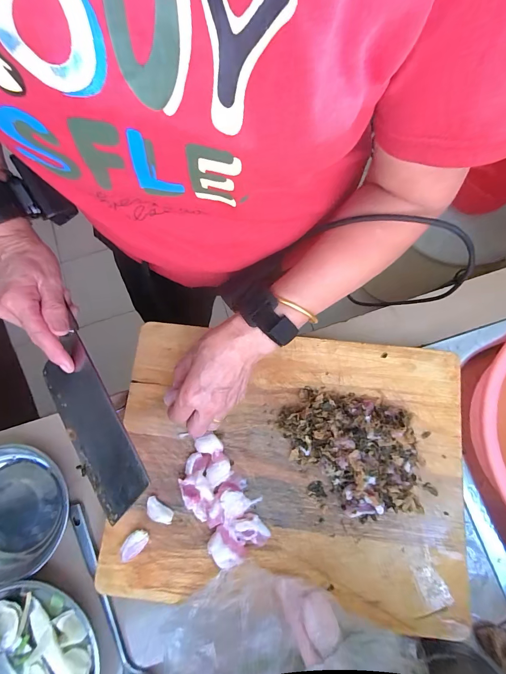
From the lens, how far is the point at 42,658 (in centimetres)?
33.5

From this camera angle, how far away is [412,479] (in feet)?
1.190

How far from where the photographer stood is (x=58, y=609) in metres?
0.366

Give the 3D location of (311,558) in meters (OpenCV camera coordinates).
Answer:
(0.064, 0.242, 0.352)

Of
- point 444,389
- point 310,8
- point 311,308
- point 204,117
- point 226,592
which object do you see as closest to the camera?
point 310,8

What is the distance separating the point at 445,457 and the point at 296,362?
200mm

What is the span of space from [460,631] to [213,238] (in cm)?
46.2

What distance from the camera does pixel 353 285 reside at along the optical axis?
0.994ft

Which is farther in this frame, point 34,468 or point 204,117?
point 34,468

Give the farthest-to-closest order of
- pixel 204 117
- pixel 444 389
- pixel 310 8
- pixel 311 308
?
pixel 444 389, pixel 311 308, pixel 204 117, pixel 310 8

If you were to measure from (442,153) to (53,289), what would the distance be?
34.6 cm

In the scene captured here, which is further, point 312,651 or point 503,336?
point 503,336

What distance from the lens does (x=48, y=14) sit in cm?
13.2

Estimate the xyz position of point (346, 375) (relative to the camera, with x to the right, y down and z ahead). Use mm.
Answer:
(114, 47, 394)

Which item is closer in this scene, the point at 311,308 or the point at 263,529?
the point at 311,308

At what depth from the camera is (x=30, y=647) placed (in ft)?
1.104

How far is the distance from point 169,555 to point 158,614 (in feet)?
0.290

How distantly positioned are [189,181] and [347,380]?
11.35 inches

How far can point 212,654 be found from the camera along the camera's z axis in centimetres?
31.3

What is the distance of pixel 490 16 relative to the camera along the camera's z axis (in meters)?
0.141

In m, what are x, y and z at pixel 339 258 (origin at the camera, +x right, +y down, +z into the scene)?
(0.077, -0.069, 0.286)

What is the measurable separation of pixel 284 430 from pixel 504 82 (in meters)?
0.335

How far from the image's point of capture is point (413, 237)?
0.284 metres
